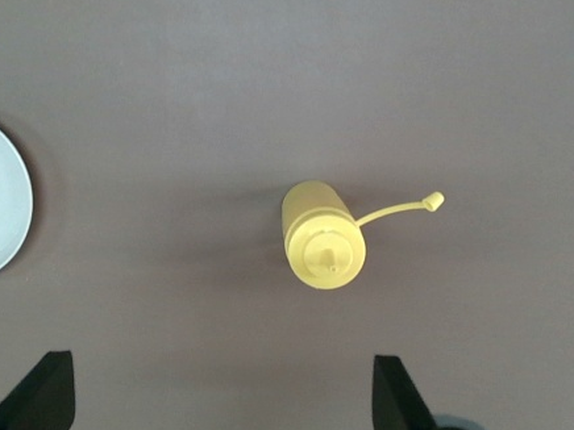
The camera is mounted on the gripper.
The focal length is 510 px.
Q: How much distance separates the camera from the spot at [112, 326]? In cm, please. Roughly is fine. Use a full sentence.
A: The spot at [112, 326] is at a depth of 59 centimeters.
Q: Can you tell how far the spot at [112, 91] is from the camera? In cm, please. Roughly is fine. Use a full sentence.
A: The camera sees the spot at [112, 91] at a depth of 53 centimeters.
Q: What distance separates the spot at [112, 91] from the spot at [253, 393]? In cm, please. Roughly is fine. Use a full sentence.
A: Measured in 3D, the distance from the spot at [112, 91] to the spot at [253, 393] is 38 centimeters.
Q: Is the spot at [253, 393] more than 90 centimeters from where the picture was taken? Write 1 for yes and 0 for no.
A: 0
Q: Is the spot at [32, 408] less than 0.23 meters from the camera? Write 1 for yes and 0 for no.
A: 1
